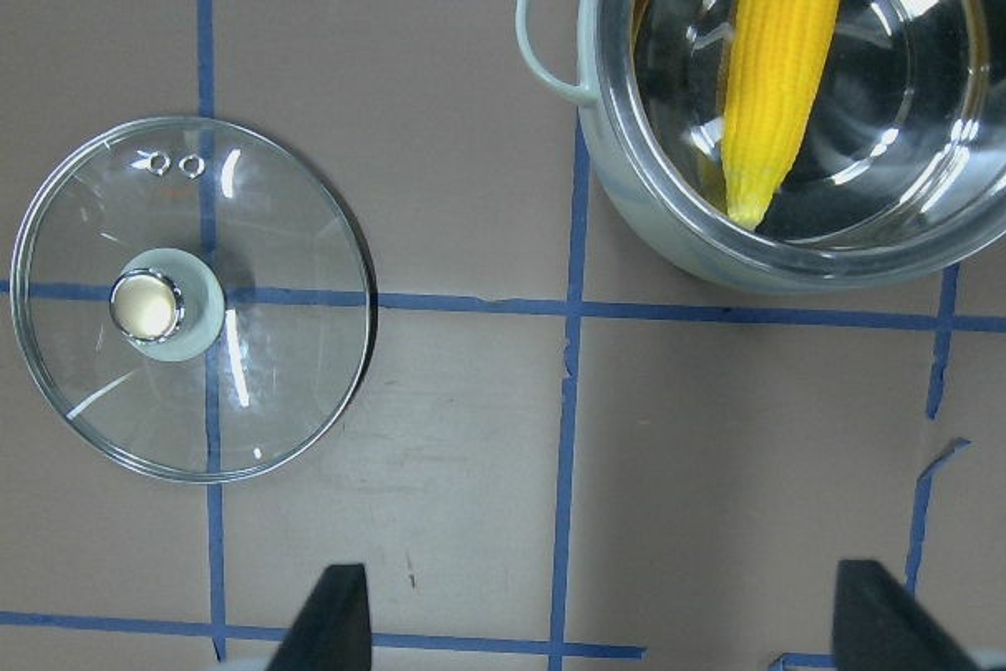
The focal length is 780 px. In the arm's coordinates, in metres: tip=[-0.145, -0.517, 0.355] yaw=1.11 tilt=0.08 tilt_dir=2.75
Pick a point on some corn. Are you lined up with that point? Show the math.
Corn: pixel (771, 75)
Spot straight below the gripper: (576, 385)
Gap right in the picture ≈ 0.096 m
Gap up in the picture ≈ 0.166 m
Picture right, in the arm's axes = (cos(yaw), sin(yaw)) = (cos(1.11), sin(1.11)) = (0.445, 0.896)
Picture up, in the arm's axes = (-sin(yaw), cos(yaw)) = (-0.896, 0.445)
Move = gap right × picture right + gap up × picture up = 0.096 × (0.445, 0.896) + 0.166 × (-0.896, 0.445) = (-0.106, 0.160) m
Goal = tip + move = (-0.145, -0.517) + (-0.106, 0.160) = (-0.251, -0.357) m
Distance to move = √((-0.106)² + 0.160²) = 0.192 m
Lined up (within 0.02 m)? 0.192 ≥ 0.02, so no
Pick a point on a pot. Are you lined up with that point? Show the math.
Pot: pixel (930, 149)
Spot straight below the gripper: (576, 385)
Gap right in the picture ≈ 0.193 m
Gap up in the picture ≈ 0.135 m
Picture right, in the arm's axes = (cos(yaw), sin(yaw)) = (cos(1.11), sin(1.11)) = (0.445, 0.896)
Picture up, in the arm's axes = (-sin(yaw), cos(yaw)) = (-0.896, 0.445)
Move = gap right × picture right + gap up × picture up = 0.193 × (0.445, 0.896) + 0.135 × (-0.896, 0.445) = (-0.035, 0.233) m
Goal = tip + move = (-0.145, -0.517) + (-0.035, 0.233) = (-0.180, -0.284) m
Distance to move = √((-0.035)² + 0.233²) = 0.236 m
Lined up (within 0.02 m)? 0.236 ≥ 0.02, so no
